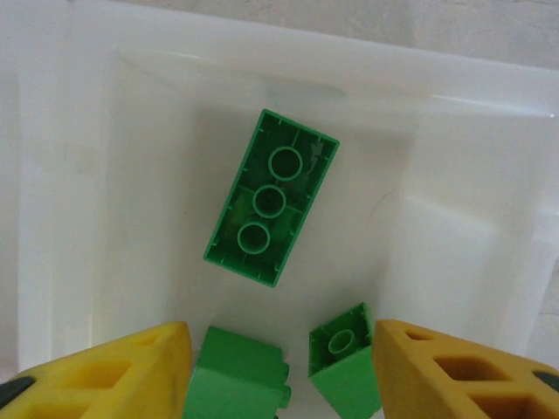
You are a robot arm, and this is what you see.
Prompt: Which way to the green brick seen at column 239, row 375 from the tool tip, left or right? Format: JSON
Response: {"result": "left"}

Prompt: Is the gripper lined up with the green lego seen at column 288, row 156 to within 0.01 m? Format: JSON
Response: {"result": false}

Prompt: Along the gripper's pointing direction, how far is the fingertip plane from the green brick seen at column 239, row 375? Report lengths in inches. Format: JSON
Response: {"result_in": 1.1}

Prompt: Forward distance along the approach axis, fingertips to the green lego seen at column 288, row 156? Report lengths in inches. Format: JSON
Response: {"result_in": 2.4}

